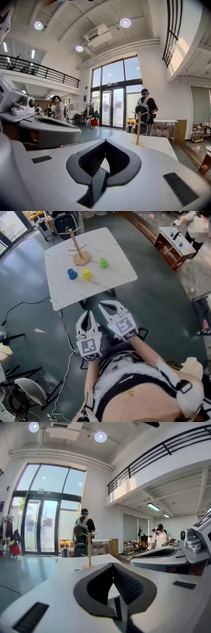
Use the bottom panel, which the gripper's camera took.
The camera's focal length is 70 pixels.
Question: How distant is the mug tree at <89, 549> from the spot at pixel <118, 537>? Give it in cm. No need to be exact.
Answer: 335 centimeters

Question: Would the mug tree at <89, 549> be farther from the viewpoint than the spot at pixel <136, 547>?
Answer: no

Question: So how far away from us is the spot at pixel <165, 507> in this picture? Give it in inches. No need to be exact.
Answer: 120 inches

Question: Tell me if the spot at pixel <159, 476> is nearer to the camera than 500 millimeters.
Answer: no

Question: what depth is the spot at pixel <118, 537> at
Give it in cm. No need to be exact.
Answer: 381 centimeters

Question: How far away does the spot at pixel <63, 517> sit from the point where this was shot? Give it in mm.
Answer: 2820 millimeters

